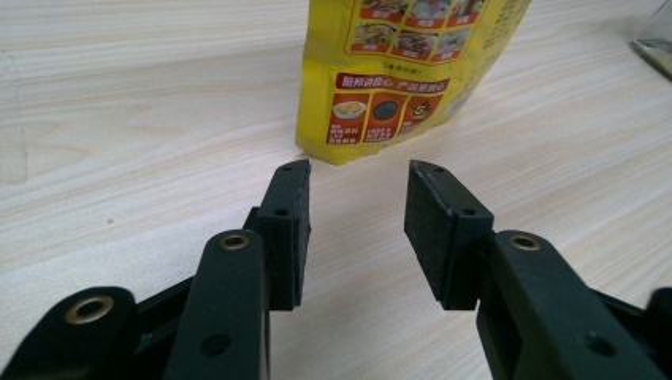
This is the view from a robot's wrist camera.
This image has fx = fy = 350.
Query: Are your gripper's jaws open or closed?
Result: They are open, with an empty gap between them.
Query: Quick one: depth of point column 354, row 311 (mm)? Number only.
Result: 136
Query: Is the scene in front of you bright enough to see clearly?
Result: Yes, the scene is well lit and the main objects are easy to see.
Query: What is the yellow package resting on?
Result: A pale wood-grain surface
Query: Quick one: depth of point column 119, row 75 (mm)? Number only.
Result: 184
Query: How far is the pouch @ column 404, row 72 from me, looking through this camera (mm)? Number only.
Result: 142
